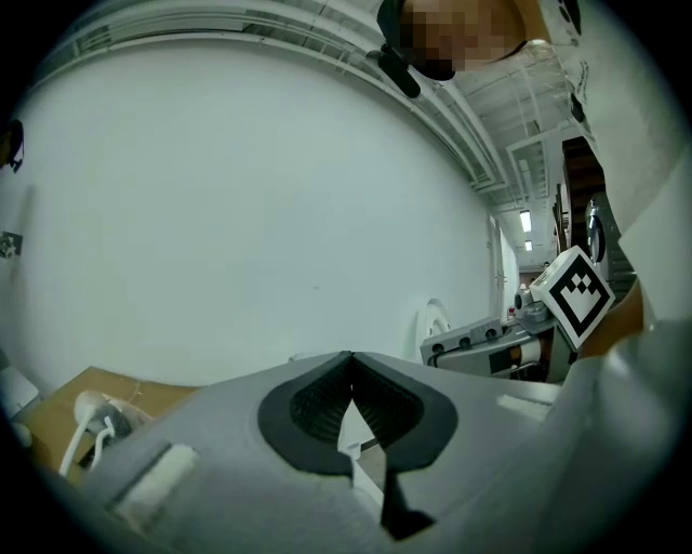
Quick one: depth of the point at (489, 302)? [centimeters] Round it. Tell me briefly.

Estimated at 193 centimetres.

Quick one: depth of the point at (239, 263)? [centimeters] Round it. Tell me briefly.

Estimated at 50 centimetres.

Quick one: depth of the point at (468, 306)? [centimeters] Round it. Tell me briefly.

Estimated at 144 centimetres.

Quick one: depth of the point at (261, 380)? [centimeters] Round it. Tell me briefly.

Estimated at 7 centimetres.

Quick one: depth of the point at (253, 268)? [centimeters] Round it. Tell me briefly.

Estimated at 52 centimetres.

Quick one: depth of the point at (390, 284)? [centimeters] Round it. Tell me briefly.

Estimated at 85 centimetres.

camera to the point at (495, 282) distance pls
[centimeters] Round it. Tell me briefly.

About 213 centimetres from the camera.

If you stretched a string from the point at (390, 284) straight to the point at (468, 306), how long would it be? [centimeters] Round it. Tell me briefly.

That's roughly 122 centimetres.

